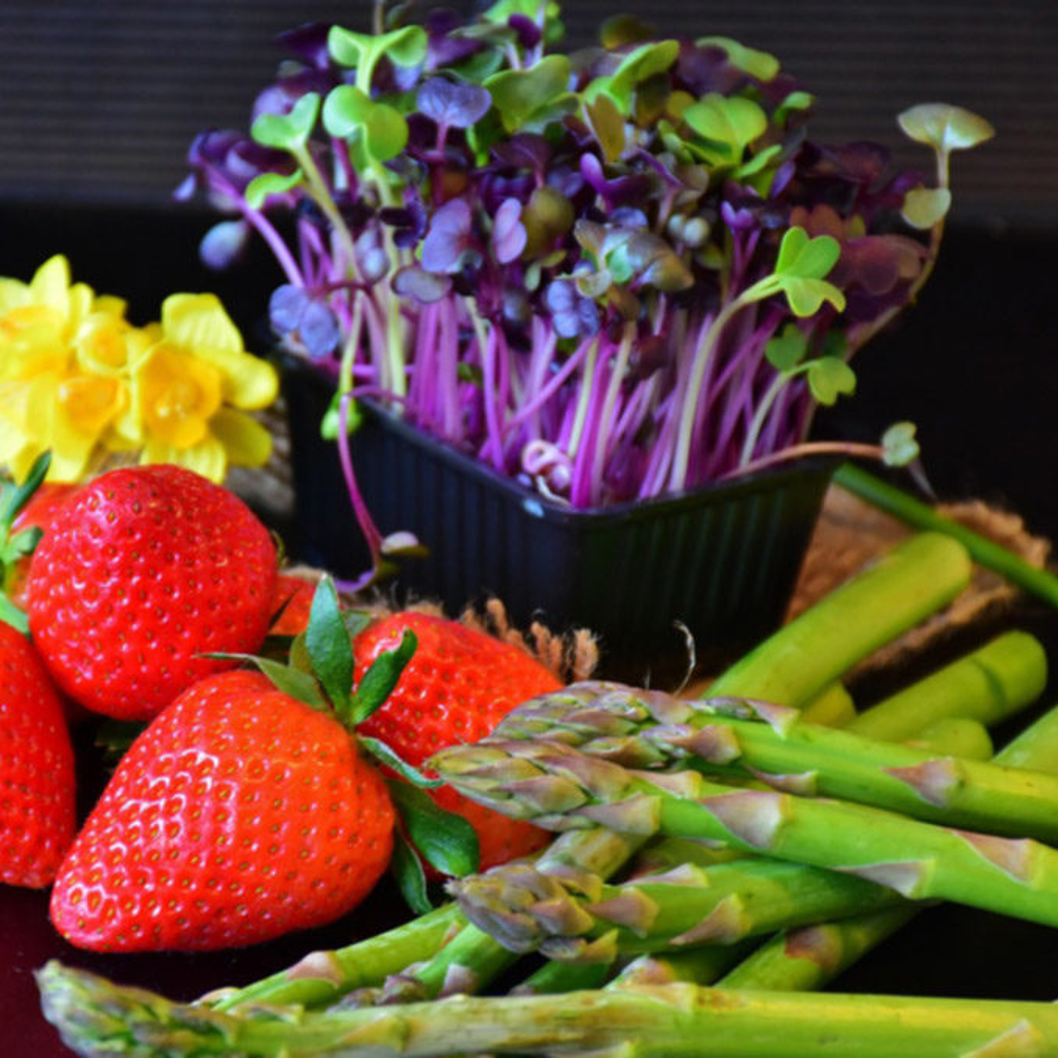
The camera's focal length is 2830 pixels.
**When you look at this picture and think about how far things are from the camera, which would you say is nearer, the strawberry calyx at (359, 704) or the ridged plastic container at (562, 545)?**
the strawberry calyx

**How big is the strawberry calyx at (359, 704) along its longest side? A rough figure will do.**
approximately 43 millimeters

**What's the physical length of the ridged plastic container at (562, 545)? A rough figure will do.**
approximately 84 millimeters

